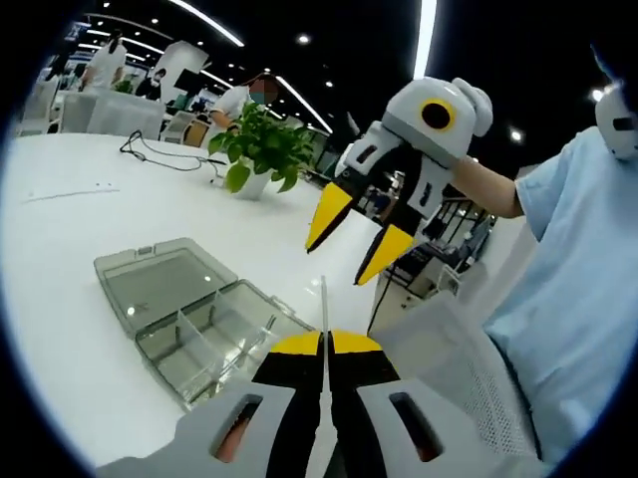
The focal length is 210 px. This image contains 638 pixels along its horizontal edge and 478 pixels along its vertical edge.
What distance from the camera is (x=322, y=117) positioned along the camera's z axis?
17.290ft

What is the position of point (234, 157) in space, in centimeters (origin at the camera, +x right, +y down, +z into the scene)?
(-27.0, -24.2, 56.1)

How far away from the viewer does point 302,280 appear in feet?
1.333

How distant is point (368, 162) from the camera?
15.6cm

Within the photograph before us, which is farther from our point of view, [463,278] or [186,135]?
[186,135]

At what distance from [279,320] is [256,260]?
0.177 metres

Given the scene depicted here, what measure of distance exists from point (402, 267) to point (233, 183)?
2.928 metres

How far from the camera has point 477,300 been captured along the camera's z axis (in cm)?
159.6

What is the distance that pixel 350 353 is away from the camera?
0.081m

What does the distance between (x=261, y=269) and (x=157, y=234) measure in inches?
7.95

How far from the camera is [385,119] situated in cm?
15.8

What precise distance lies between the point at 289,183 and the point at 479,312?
1.884m

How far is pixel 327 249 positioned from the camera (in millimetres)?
629

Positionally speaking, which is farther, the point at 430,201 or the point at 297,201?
the point at 297,201

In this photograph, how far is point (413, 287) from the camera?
3.024 m

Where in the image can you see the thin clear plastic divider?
(324, 300)

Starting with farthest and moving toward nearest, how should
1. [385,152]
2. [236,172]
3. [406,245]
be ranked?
[236,172] > [385,152] > [406,245]

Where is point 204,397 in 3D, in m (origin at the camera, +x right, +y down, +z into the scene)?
(-0.107, 0.143, 0.124)
